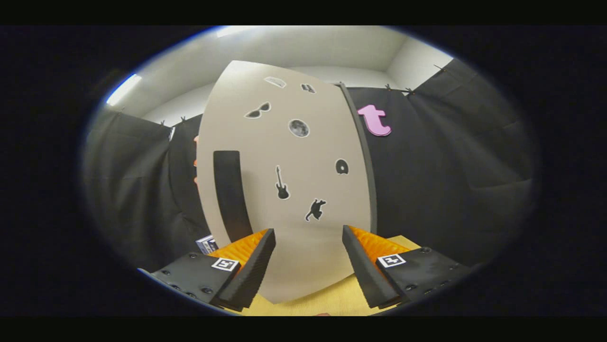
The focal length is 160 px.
how far away is pixel x=193, y=200 from the camera in this shot
(a) 0.962 meters
(b) 1.762 meters
Answer: (a)
Which is farther out, pixel x=425, y=189 or pixel x=191, y=130?
(a) pixel x=191, y=130
(b) pixel x=425, y=189
Answer: (a)
Pick the nearer of pixel x=435, y=147 and pixel x=178, y=194.
(a) pixel x=435, y=147
(b) pixel x=178, y=194
Answer: (a)
